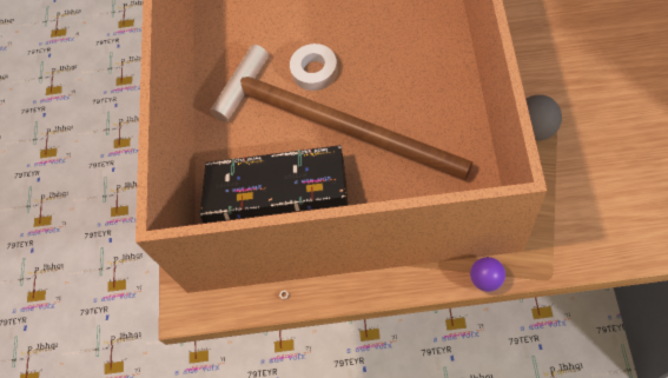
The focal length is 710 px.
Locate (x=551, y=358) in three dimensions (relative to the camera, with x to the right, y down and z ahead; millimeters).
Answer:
(505, 393, 1624)

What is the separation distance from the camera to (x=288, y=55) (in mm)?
977

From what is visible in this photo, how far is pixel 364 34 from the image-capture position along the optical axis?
979mm

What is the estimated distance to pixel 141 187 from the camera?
28.47 inches

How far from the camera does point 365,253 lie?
785 millimetres

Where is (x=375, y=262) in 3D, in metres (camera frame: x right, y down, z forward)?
(0.047, 0.084, 0.812)

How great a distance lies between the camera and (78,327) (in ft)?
5.864

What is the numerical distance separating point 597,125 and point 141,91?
0.550 m

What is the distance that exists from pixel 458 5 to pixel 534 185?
39.6 cm

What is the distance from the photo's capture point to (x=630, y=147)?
0.867 metres

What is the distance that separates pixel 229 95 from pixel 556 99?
422 millimetres

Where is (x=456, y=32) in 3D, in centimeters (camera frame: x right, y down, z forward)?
(16.7, -21.3, 96.4)

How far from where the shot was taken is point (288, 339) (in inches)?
67.50

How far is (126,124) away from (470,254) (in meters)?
1.440

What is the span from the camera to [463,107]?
35.95 inches

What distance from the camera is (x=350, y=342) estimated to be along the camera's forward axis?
1.695m

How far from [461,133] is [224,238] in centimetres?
35.0
